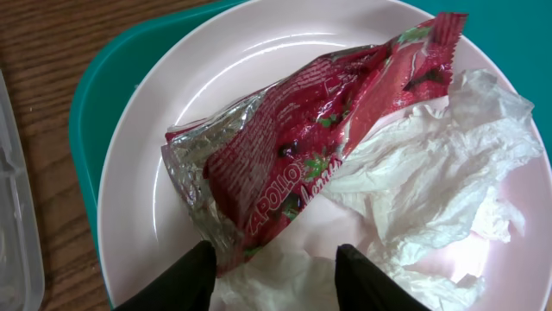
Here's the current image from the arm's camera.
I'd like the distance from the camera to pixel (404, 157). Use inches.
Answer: About 4.5 in.
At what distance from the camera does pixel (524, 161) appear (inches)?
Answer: Looks like 4.3 in.
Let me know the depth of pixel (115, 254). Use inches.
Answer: Pixel (115, 254) sits about 4.4 in away.
